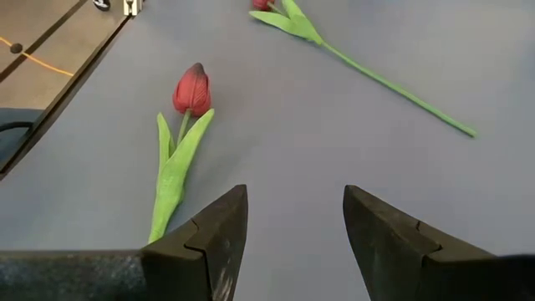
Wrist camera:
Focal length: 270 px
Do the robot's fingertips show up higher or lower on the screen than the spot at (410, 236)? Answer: The robot's fingertips are higher in the picture.
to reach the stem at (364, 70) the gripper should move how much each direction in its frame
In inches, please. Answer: 3.6 inches to the right, 1.4 inches up and 8.4 inches forward to get there.
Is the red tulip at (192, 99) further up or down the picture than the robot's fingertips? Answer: The red tulip at (192, 99) is further up in the picture.
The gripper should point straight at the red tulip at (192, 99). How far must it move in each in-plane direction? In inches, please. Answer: Shift it 3.2 inches to the left and 0.6 inches up.
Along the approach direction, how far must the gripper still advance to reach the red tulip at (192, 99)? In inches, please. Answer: It's 5.6 inches.
